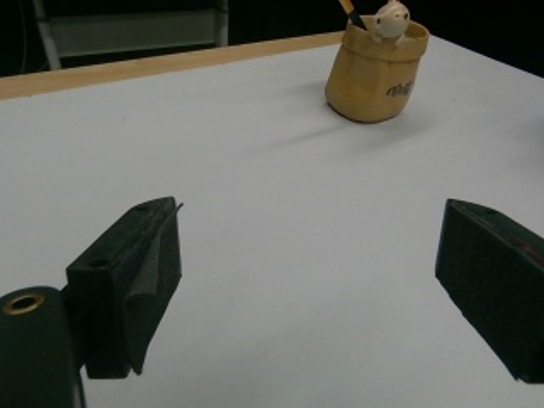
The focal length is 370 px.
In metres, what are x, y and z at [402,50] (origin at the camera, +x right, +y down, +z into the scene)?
(0.110, -0.130, 0.310)

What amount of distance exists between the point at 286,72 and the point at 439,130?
0.596 feet

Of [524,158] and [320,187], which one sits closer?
[320,187]

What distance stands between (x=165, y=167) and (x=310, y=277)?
13.5 centimetres

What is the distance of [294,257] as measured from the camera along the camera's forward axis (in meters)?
0.22

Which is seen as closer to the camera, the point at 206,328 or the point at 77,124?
the point at 206,328

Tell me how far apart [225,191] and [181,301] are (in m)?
0.09

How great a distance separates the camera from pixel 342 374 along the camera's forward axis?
16.7cm

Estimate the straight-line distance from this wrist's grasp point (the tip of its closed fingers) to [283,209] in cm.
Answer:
13.5

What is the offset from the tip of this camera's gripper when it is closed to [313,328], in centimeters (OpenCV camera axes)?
(1.1, 5.5, 7.0)

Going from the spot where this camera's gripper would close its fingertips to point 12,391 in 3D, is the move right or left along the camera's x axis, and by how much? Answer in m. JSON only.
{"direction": "left", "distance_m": 0.043}

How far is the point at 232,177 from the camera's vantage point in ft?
0.88

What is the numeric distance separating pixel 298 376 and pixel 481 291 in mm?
106

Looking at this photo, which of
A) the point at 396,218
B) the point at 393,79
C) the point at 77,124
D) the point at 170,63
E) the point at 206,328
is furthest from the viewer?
the point at 170,63

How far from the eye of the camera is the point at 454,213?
3.63 inches

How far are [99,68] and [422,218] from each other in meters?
0.39

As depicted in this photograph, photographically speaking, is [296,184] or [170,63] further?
[170,63]

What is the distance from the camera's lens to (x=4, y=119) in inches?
11.58

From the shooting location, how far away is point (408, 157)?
0.32 metres

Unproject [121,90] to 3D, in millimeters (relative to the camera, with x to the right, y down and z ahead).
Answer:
(-145, -109, 354)

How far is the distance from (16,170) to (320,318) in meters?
0.22

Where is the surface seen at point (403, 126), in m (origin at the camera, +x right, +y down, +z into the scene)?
(0.128, -0.075, 0.357)

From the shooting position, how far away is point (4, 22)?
4.221ft

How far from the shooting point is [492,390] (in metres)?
0.17

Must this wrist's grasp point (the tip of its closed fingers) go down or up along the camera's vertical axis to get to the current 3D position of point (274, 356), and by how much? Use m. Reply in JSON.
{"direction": "down", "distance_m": 0.063}

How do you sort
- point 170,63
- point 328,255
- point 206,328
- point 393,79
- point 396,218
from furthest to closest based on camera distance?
point 170,63 → point 393,79 → point 396,218 → point 328,255 → point 206,328

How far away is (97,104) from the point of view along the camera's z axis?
1.075 ft
